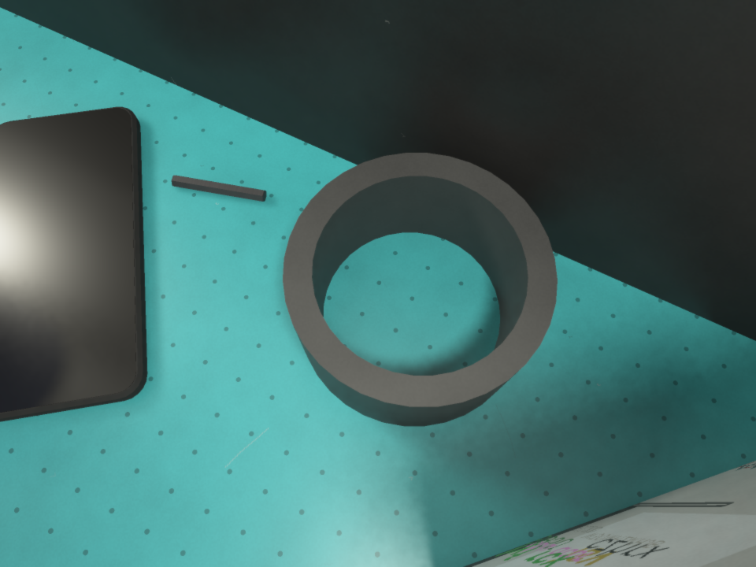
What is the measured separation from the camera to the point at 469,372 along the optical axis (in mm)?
189

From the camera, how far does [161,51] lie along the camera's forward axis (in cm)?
26.8

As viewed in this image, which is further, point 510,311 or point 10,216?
point 10,216

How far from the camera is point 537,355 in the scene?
240 mm

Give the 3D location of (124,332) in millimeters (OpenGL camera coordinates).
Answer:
(-104, -20, -234)

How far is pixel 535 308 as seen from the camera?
0.197 metres

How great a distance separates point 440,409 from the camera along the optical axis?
0.193m

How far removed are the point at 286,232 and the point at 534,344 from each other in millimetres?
124

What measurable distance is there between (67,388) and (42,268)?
5.5cm

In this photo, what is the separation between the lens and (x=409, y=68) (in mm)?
198

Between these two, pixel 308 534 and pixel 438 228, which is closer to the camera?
pixel 308 534

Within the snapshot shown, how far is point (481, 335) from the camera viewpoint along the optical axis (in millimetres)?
243

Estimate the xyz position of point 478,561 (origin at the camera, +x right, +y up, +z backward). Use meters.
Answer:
(0.037, -0.102, -0.210)

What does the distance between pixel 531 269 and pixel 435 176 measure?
0.050 metres

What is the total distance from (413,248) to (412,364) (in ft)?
0.174

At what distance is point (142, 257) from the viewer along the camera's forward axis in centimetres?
25.2

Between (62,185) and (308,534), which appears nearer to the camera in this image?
(308,534)

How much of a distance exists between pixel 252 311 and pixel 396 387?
3.44 inches

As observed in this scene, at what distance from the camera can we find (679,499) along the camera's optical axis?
0.195 metres

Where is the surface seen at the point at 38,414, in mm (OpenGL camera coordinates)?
(-135, -52, -227)

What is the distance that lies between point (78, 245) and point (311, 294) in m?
0.119
